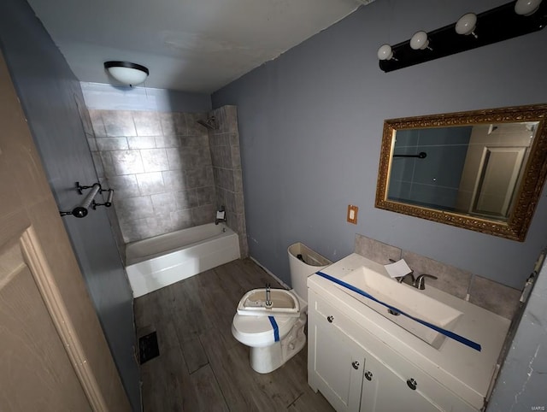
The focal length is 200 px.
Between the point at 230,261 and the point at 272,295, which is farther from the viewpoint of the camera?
the point at 230,261

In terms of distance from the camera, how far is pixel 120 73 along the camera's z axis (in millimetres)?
1698

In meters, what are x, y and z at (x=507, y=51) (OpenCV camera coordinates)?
(0.86, -0.57, 0.74)

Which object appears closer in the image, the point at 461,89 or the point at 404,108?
the point at 461,89

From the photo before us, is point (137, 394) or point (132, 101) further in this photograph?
point (132, 101)

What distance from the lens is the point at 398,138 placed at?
3.57 ft

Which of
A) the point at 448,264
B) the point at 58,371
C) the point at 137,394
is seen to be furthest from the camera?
the point at 137,394

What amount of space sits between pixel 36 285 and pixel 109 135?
2.55 meters

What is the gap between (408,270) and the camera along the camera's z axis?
43.6 inches

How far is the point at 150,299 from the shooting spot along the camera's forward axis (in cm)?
217

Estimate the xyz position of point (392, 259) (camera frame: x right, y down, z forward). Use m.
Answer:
(0.71, 0.32, 1.20)

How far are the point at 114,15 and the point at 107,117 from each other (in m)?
1.62

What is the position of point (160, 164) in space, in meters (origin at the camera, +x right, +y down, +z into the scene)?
(-1.51, -0.55, 2.70)

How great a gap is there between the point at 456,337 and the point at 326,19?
5.60 ft

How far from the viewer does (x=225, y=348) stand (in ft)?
5.34

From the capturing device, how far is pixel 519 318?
19.8 inches

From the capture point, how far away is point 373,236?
1.29 metres

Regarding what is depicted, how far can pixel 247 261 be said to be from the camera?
278 centimetres

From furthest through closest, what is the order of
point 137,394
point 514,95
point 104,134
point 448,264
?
point 104,134, point 137,394, point 448,264, point 514,95

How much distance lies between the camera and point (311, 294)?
45.4 inches

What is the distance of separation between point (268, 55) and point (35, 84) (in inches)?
56.8

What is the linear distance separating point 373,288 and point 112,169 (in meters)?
2.96

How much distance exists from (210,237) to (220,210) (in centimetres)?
43
